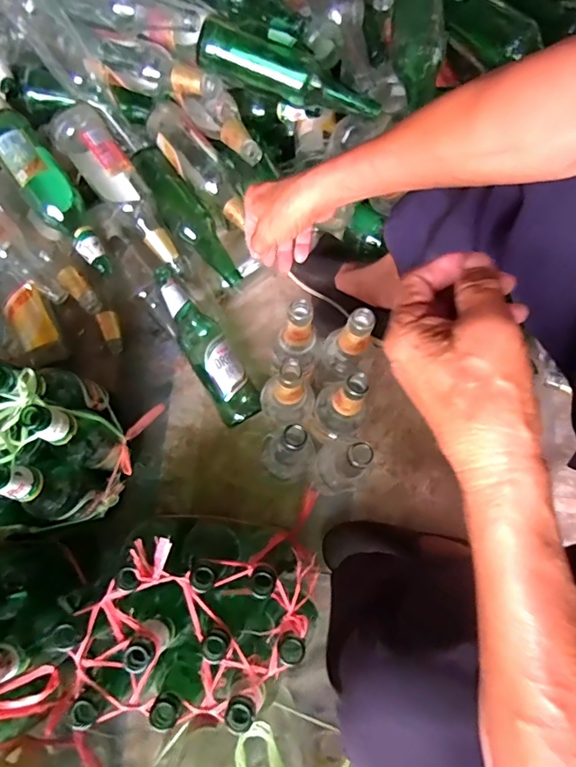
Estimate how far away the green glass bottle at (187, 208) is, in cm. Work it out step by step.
Edges: (138, 151), (235, 285)
True span ≈ 25.5 cm
Apparent span = √((235 − 138)² + (285 − 151)²) = 165 px
Focal length ≈ 470 px
Depth = focal length × true span ÷ apparent span = 470 × 25.5 ÷ 165 = 72.6 cm
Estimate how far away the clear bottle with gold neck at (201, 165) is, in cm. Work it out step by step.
Edges: (152, 111), (244, 224)
True span ≈ 23.1 cm
Apparent span = √((244 − 152)² + (224 − 111)²) = 146 px
Depth = focal length × true span ÷ apparent span = 470 × 23.1 ÷ 146 = 74.4 cm
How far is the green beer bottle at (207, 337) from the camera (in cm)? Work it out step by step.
Edges: (158, 268), (247, 419)
True span ≈ 26.6 cm
Apparent span = √((247 − 158)² + (419 − 268)²) = 175 px
Depth = focal length × true span ÷ apparent span = 470 × 26.6 ÷ 175 = 71.4 cm
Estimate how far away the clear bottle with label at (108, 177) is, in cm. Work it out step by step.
Edges: (51, 119), (185, 267)
True span ≈ 30.0 cm
Apparent span = √((185 − 51)² + (267 − 119)²) = 200 px
Depth = focal length × true span ÷ apparent span = 470 × 30.0 ÷ 200 = 70.5 cm
